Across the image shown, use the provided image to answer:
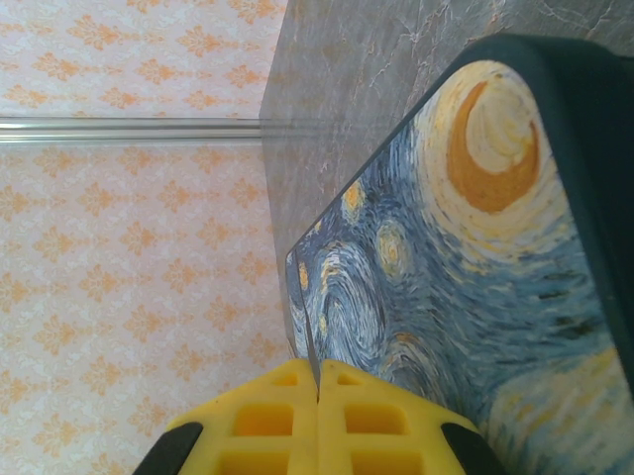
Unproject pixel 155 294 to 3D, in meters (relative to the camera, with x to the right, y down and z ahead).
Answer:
(-0.274, 0.099, 0.637)

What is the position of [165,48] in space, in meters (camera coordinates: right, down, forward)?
(-0.207, -0.247, 0.512)

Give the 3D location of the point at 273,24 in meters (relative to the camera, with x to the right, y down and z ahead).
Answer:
(-0.060, -0.268, 0.490)

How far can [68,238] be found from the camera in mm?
619

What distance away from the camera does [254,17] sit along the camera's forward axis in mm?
476

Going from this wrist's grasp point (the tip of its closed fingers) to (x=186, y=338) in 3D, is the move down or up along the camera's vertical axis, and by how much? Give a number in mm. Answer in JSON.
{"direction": "down", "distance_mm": 138}

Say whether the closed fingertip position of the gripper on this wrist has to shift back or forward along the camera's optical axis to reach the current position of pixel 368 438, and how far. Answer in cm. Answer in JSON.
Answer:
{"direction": "back", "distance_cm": 3.3}

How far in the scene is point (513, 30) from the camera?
0.471ft

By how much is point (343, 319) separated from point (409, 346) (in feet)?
0.130

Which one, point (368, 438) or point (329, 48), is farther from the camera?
point (329, 48)

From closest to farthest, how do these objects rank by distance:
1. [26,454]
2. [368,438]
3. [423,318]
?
1. [368,438]
2. [423,318]
3. [26,454]

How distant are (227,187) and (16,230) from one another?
33.5 cm

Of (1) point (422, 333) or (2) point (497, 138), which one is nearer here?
(2) point (497, 138)

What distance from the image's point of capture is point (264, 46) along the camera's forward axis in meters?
0.530

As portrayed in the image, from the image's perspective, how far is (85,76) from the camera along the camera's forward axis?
0.545m

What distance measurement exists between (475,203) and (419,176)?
1.8 cm

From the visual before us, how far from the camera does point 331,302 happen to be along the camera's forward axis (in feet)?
0.458

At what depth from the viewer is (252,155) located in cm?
73.6

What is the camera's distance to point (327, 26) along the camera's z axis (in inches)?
12.86

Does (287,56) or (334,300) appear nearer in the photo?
(334,300)

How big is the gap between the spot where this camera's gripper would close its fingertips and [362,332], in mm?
28

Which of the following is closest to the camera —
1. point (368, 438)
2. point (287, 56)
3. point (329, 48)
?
point (368, 438)

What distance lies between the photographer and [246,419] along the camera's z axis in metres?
0.071

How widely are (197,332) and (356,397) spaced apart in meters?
0.623

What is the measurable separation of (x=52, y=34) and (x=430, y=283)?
1.885ft

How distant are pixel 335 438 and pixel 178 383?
25.16 inches

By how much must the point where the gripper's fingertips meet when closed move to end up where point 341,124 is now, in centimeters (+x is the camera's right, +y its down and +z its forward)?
(1.6, -12.5, 22.2)
